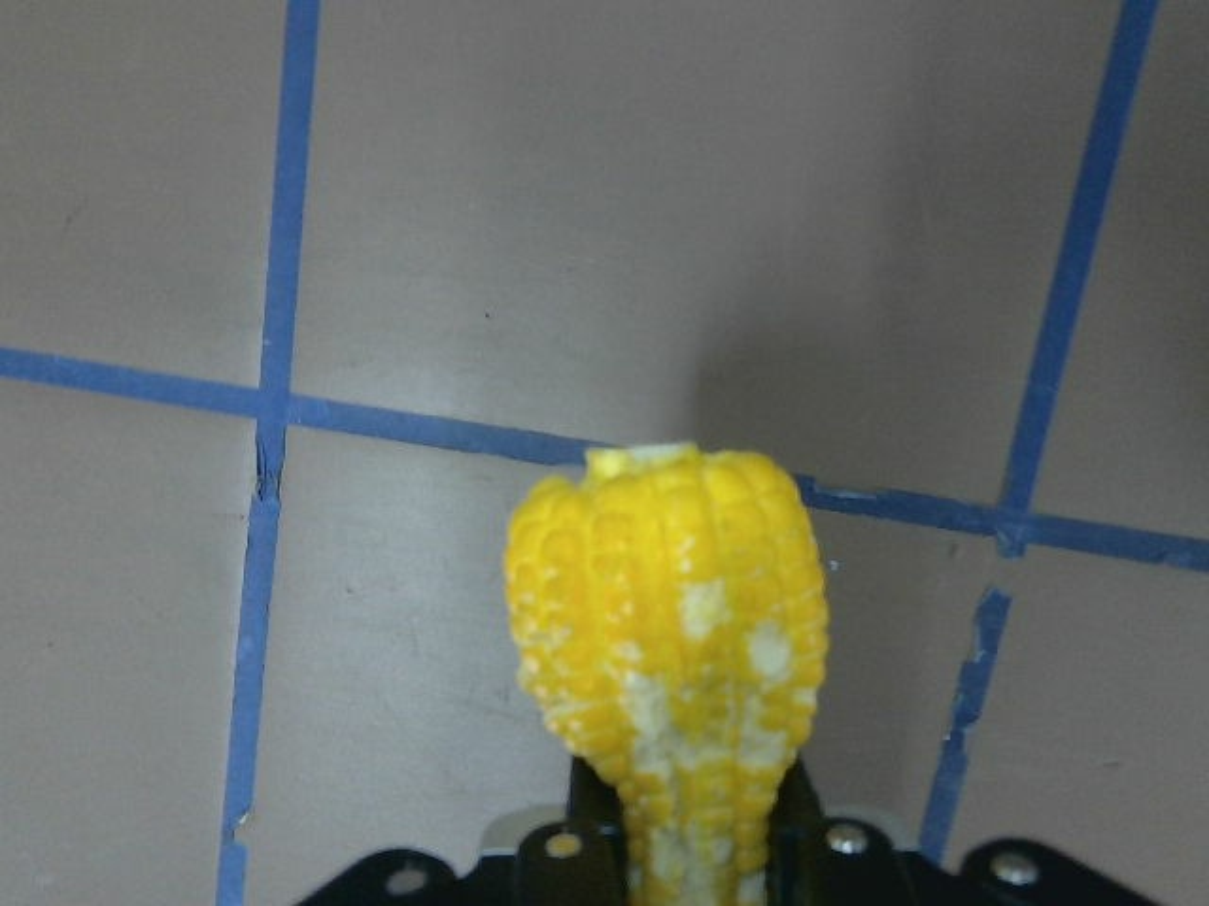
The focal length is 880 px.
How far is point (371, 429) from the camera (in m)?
0.282
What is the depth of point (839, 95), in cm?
25.5
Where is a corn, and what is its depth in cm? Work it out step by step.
Position in the image: (665, 576)
Edges: (523, 687), (823, 668)
Size in pixels = sqrt((823 - 523)^2 + (687 - 668)^2) = 301 px
Physical size ≈ 4.6 cm
Distance from the camera = focal length * physical size / size in pixels = 880 * 4.6 / 301 = 13.4 cm
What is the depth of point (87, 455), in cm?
29.0
